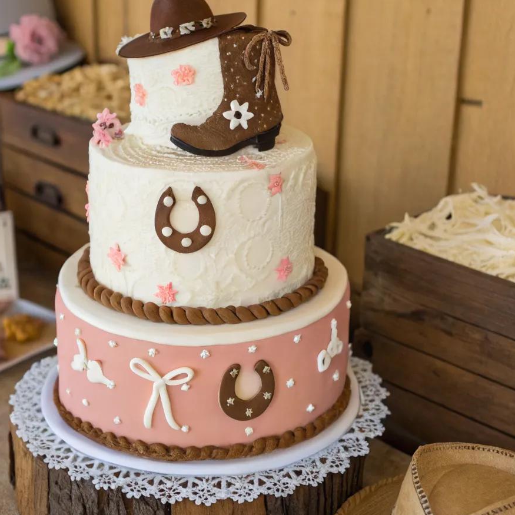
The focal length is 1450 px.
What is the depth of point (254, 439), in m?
1.375
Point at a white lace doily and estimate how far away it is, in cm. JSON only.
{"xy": [196, 485], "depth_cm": 135.5}
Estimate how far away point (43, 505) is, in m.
1.424
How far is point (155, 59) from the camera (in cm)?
131.6
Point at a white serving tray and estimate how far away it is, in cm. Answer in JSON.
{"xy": [198, 467], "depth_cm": 135.9}
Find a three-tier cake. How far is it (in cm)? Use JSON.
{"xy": [203, 259], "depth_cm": 131.8}
